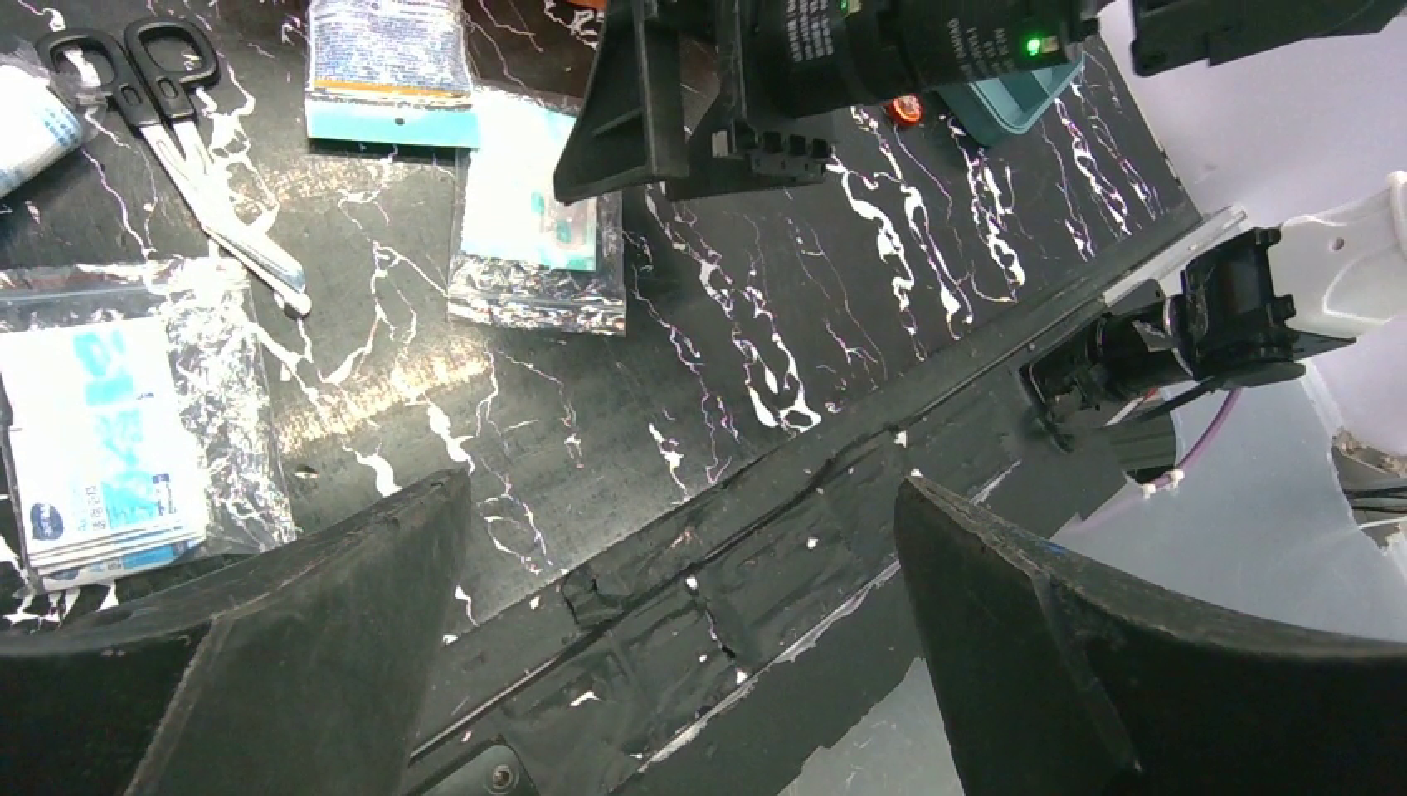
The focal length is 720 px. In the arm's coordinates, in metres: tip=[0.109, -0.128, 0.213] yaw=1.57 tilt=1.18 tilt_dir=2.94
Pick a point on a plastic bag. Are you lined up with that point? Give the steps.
Plastic bag: pixel (85, 310)
Where the gripper would land if lowered vertically: (485, 545)
Offset right in the image ≈ -0.162 m
Offset up in the image ≈ 0.085 m
Image right, in the arm's axes = (cos(yaw), sin(yaw)) = (cos(1.57), sin(1.57)) = (0.001, 1.000)
Image up, in the arm's axes = (-sin(yaw), cos(yaw)) = (-1.000, 0.001)
Move = offset right × image right + offset up × image up = -0.162 × (0.001, 1.000) + 0.085 × (-1.000, 0.001) = (-0.085, -0.162) m
New position = tip + move = (0.109, -0.128) + (-0.085, -0.162) = (0.024, -0.290) m
Distance to move = √((-0.085)² + (-0.162)²) = 0.183 m
Lined up (within 0.02 m)? 0.183 ≥ 0.02, so no
